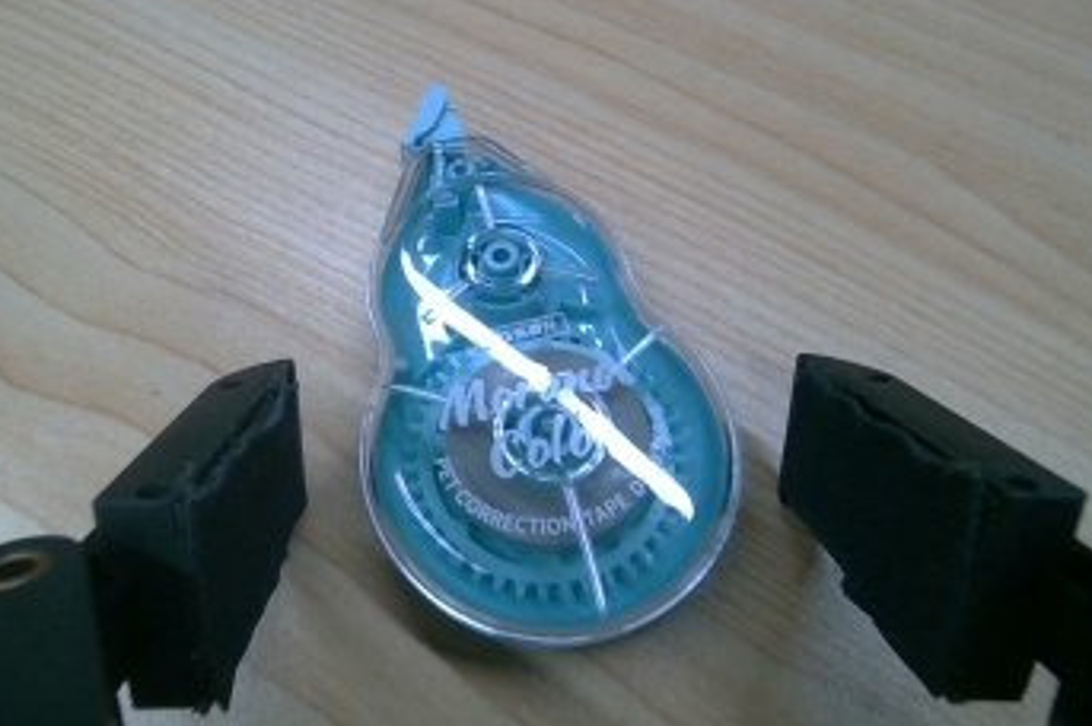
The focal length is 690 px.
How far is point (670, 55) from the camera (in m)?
0.144
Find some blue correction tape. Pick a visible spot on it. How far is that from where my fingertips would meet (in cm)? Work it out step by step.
Where the fingertips would meet: pixel (537, 390), depth ≈ 11.2 cm
Blue correction tape: pixel (552, 482), depth ≈ 9.0 cm
Forward = object depth − fingertip depth = 9.0 − 11.2 = -2.2 cm
Right of the fingertips ≈ 0.0 cm
Down from the fingertips ≈ 1.1 cm
Straight-line distance = √(forward² + right² + down²) = √((-2.2)² + 0.0² + 1.1²) = 2.5 cm
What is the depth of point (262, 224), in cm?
12.7
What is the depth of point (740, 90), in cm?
14.0
